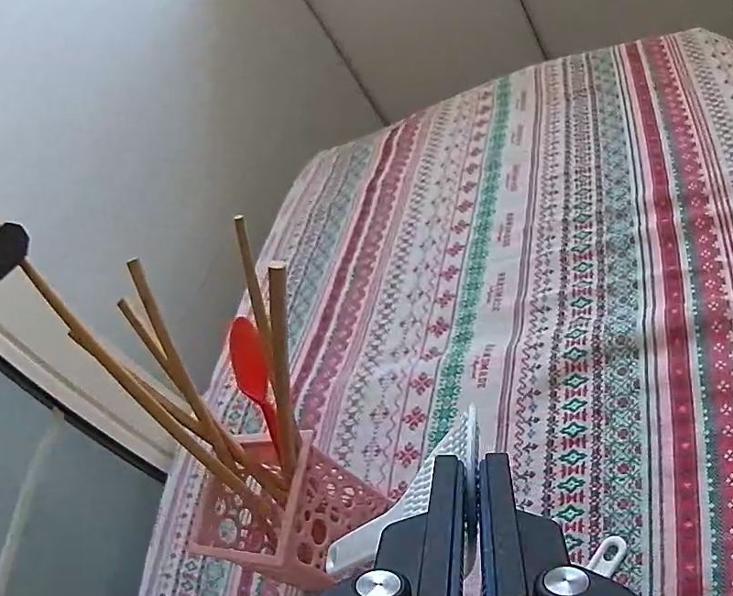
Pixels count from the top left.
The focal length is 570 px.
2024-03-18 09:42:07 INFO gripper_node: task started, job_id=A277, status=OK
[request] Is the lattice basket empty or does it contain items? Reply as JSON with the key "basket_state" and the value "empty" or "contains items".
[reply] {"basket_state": "contains items"}
[request] does the striped patterned cloth at 628,279 sit further than 80 centimetres away from the lens
[reply] no
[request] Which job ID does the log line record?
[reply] The log line records job ID A277.
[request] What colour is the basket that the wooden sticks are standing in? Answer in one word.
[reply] Pink
[request] Give the depth of the holder at 298,517 relative to the camera. Report lengths in cm. A rough figure will do. Spell it out.
[reply] twenty-eight centimetres
[request] Does the gap between the lens and the red spoon at 252,370 exceed 70 centimetres?
[reply] no
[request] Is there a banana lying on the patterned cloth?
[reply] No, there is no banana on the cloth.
